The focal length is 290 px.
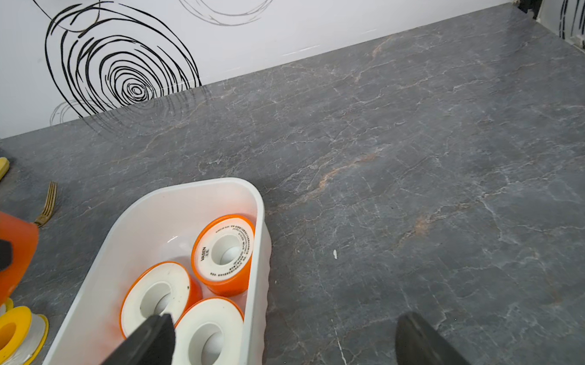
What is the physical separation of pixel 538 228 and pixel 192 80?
594 millimetres

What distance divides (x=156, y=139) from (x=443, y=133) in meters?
0.44

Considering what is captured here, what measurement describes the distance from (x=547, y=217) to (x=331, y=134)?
0.23m

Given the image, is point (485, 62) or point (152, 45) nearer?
point (485, 62)

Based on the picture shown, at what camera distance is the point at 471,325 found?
0.23 meters

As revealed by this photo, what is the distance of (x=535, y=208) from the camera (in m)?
0.27

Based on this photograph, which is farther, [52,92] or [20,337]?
[52,92]

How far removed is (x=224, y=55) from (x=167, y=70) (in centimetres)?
12.6

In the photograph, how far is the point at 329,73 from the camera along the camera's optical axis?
0.48 metres

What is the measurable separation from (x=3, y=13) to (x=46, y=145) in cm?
23.9

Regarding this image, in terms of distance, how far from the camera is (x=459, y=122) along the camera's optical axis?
34.8 centimetres

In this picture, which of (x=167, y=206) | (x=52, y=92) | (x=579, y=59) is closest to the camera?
(x=167, y=206)

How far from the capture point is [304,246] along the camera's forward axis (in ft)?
0.98

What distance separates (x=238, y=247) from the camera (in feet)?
0.98

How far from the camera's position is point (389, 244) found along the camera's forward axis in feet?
0.92

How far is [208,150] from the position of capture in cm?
43.8

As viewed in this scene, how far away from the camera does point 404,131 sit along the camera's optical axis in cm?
36.2

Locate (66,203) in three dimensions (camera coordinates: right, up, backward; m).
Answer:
(-0.357, -0.030, -0.448)

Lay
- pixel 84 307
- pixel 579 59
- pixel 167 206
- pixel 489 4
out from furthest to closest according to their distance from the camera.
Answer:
pixel 489 4
pixel 579 59
pixel 167 206
pixel 84 307

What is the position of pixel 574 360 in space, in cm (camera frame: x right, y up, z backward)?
(18.4, -10.7, -20.2)

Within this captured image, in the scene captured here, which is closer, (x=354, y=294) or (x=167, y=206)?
(x=354, y=294)

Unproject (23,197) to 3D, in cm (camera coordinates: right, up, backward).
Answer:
(-46.6, -2.3, -49.0)

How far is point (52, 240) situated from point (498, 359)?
51.9cm
